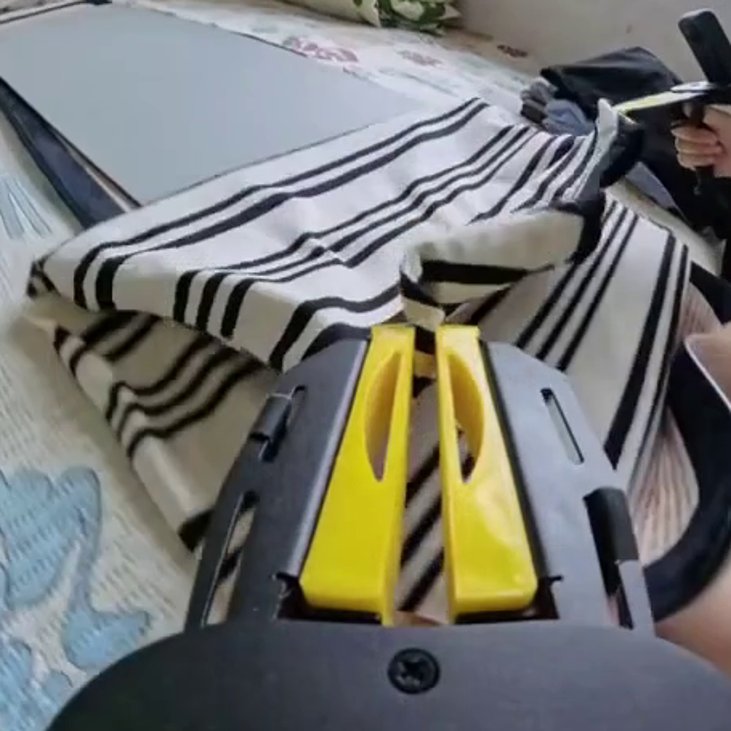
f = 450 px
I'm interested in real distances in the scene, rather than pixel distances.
Distance between pixel (100,483) and pixel (321,24) please
Roughly is fine. Don't use digits. Answer: One hundred fifty-nine centimetres
please estimate depth for pixel (321,24)
Roughly is fine. Don't use digits. Answer: One hundred twenty-seven centimetres
i need the depth for pixel (462,34)
Roughly is fine. Don't use digits. Answer: One hundred sixty-eight centimetres
How far does pixel (100,483) lie from the point of view of this shot? Roughly is fine. Don't use digits. Answer: Twenty-seven centimetres
Say which is more distant from the camera: pixel (728,448) or pixel (645,425). Answer: Pixel (645,425)
What is the direct line distance between pixel (645,425) and pixel (728,448)? Roughly is fine. Don't use digits. Answer: Ten centimetres
Check which of pixel (577,310) and pixel (350,579) is farther from the camera. Answer: Pixel (577,310)
Let me check the distance from pixel (577,310) to pixel (462,34). Roughly is fine. Don't use digits. Answer: One hundred ninety-four centimetres
